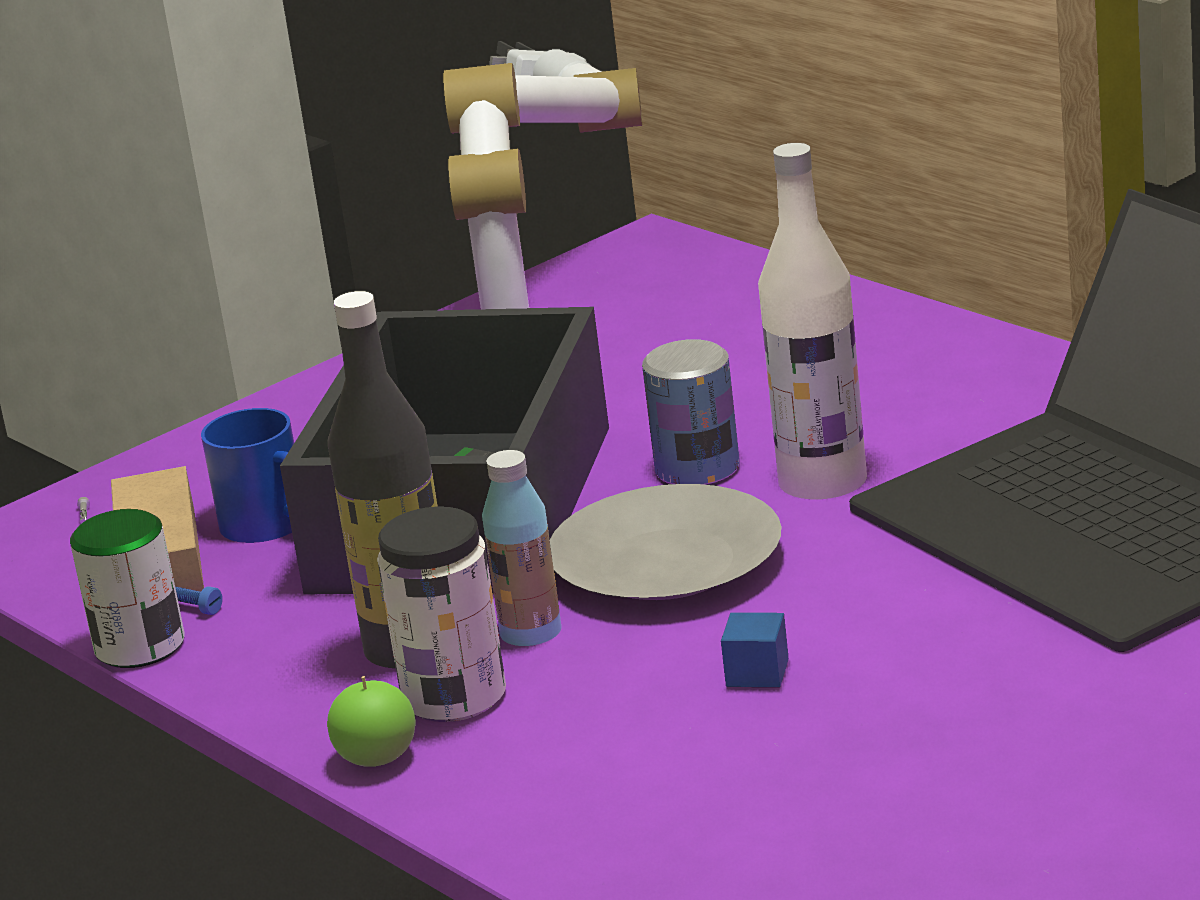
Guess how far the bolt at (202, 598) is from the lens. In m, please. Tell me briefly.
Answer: 2.47 m or so.
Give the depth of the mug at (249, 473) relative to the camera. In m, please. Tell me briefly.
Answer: Somewhere near 2.56 m.
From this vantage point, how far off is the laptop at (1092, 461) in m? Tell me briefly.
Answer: Roughly 2.51 m.
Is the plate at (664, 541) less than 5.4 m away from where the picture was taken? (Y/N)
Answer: Y.
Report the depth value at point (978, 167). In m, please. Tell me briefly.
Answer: Somewhere near 3.47 m.
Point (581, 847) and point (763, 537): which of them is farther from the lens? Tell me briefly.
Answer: The more distant is point (763, 537).
